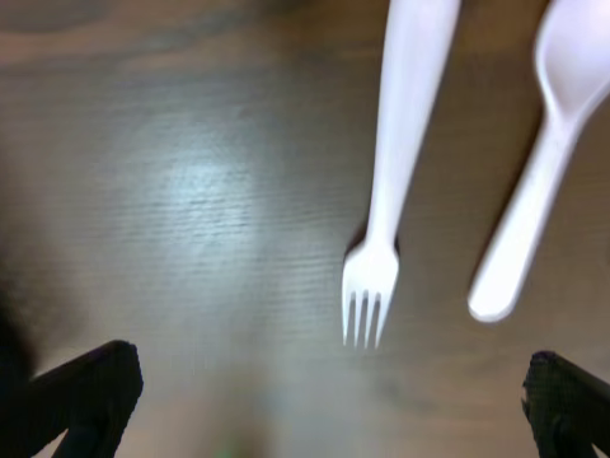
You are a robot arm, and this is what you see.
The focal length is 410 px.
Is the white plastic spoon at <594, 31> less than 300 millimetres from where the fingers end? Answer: yes
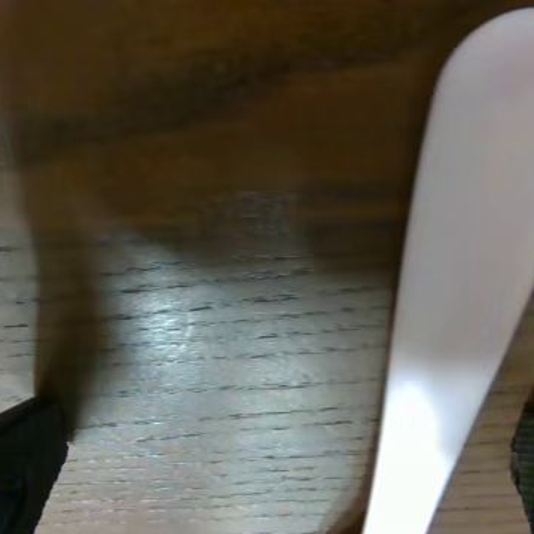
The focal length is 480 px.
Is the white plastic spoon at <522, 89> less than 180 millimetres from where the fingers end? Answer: yes
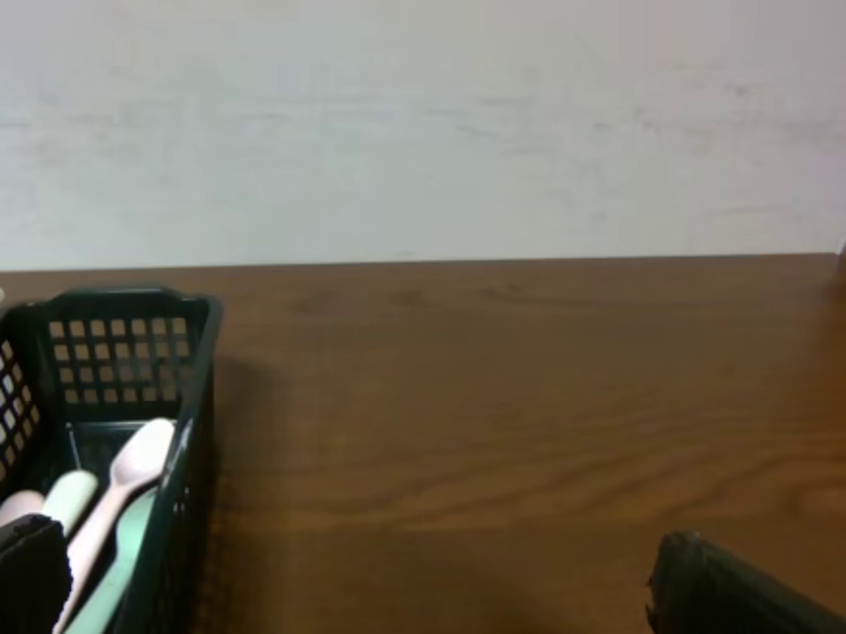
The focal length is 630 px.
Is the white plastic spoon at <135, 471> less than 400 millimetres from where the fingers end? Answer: yes
